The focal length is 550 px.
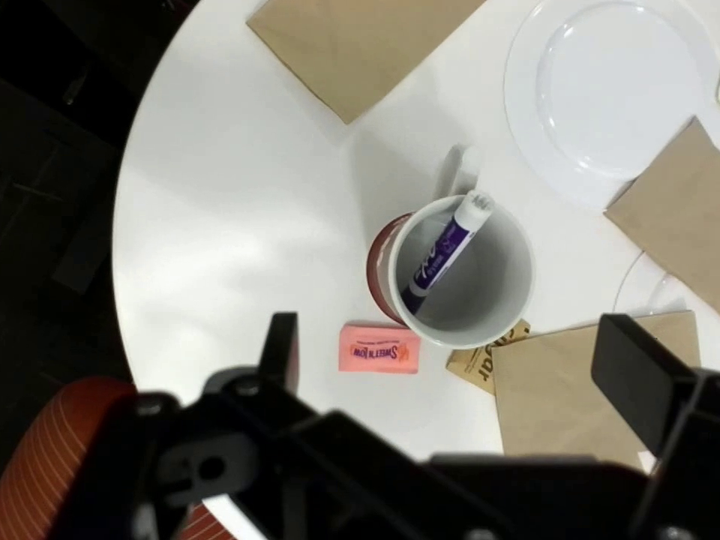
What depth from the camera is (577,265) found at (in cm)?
46.0

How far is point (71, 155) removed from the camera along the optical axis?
3.602 ft

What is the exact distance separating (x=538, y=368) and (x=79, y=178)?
39.39 inches

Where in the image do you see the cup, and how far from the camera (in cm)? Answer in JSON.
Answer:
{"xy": [496, 289], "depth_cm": 38.1}

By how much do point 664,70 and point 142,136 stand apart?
42.6 cm

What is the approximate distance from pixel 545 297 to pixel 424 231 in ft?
0.468

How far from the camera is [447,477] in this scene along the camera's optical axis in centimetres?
8.4

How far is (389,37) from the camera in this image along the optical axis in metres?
0.424

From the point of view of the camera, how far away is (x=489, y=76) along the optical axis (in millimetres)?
442

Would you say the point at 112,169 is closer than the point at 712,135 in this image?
No

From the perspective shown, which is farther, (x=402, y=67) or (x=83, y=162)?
(x=83, y=162)

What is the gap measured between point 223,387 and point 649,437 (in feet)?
0.331

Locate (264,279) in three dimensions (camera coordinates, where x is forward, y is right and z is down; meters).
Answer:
(0.413, -0.072, 0.007)

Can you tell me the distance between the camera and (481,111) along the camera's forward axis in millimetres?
441

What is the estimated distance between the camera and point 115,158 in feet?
3.635

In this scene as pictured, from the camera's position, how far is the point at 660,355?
13.2cm

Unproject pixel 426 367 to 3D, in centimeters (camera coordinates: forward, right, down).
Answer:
(43.4, 5.2, 7.6)

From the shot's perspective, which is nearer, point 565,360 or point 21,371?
point 565,360
